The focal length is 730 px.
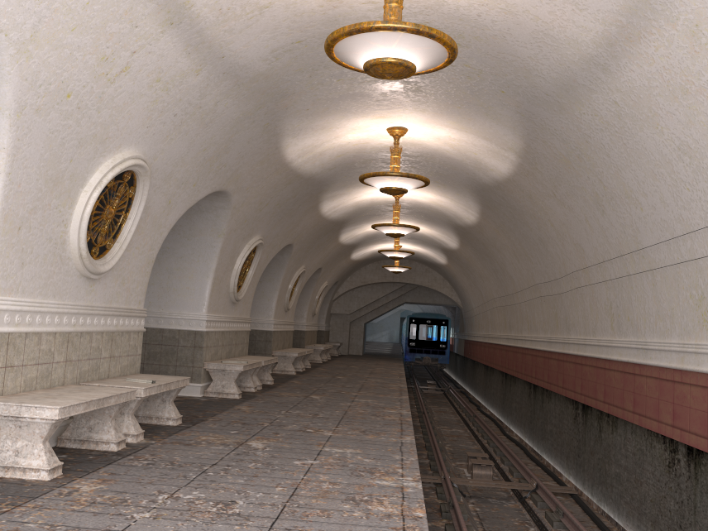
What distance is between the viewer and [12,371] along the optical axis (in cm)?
553

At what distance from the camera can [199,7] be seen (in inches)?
220

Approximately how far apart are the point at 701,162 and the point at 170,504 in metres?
4.67

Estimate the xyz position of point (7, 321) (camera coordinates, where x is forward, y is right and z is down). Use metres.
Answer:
(5.40, -2.56, 0.41)

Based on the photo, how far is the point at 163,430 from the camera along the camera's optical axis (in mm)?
7503

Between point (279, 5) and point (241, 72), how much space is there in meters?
1.09

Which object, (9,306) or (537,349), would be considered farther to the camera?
(537,349)

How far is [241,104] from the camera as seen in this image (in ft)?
25.4

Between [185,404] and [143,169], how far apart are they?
13.3 ft

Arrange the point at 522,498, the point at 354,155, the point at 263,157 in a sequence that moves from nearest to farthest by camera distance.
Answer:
the point at 263,157 < the point at 522,498 < the point at 354,155

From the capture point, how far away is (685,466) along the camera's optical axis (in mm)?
7080

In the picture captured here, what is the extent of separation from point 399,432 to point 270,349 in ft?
28.7

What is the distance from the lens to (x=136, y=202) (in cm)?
716

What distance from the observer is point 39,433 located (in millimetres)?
5063

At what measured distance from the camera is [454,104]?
8917 mm

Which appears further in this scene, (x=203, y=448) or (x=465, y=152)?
(x=465, y=152)

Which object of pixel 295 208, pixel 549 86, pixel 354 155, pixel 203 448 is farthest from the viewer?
pixel 295 208

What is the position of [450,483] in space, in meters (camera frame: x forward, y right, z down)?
(9.76, 1.27, 2.88)

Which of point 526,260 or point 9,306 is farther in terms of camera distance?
point 526,260

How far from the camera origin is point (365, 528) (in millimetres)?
4350

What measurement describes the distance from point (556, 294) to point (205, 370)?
585cm

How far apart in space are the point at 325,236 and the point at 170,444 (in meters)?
11.5

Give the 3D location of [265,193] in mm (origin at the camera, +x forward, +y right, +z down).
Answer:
(11193, -1349, -1108)
